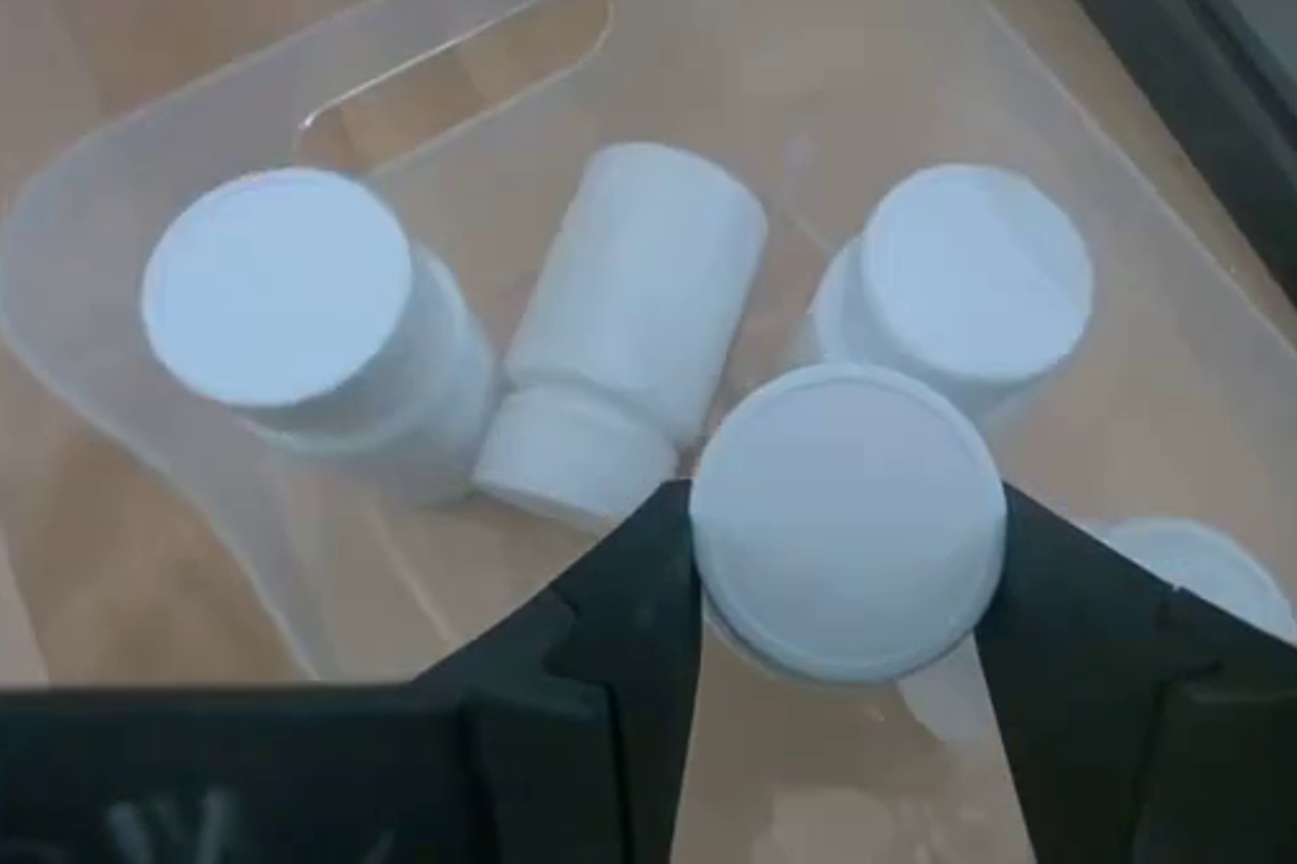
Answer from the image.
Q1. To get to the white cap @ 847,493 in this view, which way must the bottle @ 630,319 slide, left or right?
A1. right

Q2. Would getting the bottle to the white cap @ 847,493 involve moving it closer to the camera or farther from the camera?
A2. closer

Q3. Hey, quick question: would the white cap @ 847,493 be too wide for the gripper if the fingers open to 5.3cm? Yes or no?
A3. no

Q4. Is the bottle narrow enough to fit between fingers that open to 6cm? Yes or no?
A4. yes

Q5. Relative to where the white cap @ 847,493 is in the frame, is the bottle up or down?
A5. up

